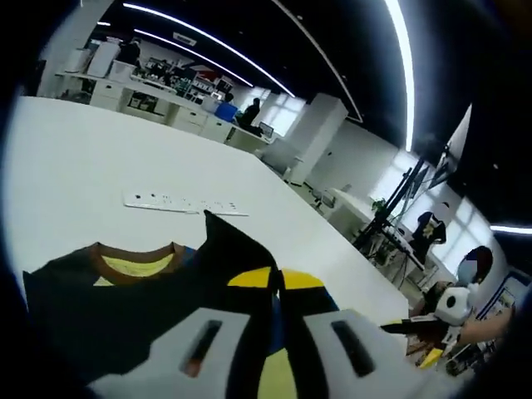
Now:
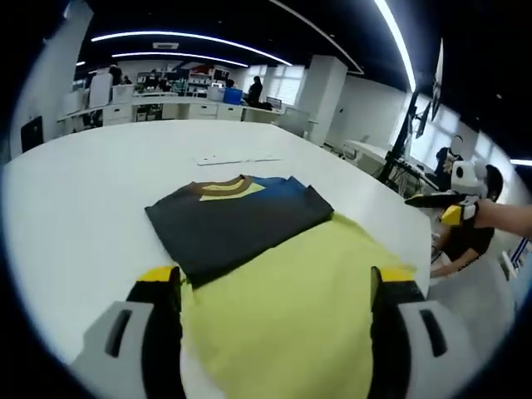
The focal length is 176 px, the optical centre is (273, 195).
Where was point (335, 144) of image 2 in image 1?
[315, 186]
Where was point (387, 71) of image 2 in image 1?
[387, 124]
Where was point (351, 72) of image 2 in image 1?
[350, 118]
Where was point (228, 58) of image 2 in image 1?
[236, 72]
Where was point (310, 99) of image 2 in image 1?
[302, 135]
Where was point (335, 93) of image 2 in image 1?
[328, 135]
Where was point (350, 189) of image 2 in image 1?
[328, 273]
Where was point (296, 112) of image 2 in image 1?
[284, 145]
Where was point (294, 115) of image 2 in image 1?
[282, 147]
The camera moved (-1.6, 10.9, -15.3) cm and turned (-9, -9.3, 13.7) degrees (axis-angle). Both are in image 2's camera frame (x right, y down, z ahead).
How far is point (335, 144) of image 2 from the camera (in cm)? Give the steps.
Same point in image 1: (315, 186)
Lens distortion: small
With the camera's turn undone = (315, 186) rotated by (9, 9.3, -13.7) degrees = (341, 143)
Shift in x = 341 - 335 = 6 px, too small to triangulate
Depth by eye: about 480.0 cm
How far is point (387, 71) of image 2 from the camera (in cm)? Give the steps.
Same point in image 1: (387, 124)
Lens distortion: too large to triangulate
Depth by eye: about 281.3 cm
